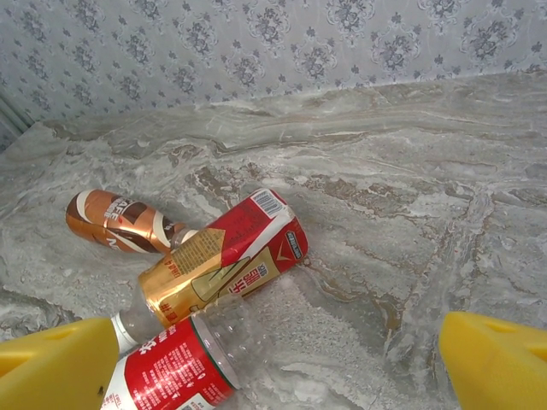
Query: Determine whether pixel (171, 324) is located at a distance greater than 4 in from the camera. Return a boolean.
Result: true
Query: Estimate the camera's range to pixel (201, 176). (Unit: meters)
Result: It's roughly 0.445 m from the lens.
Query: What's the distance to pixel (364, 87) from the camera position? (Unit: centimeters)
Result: 49.1 cm, roughly.
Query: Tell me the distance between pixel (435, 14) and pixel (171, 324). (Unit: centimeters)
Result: Around 47.7 cm.
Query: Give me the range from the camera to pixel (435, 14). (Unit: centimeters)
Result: Somewhere near 42.8 cm.
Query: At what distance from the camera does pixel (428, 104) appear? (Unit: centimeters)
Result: I'd estimate 43.1 cm.
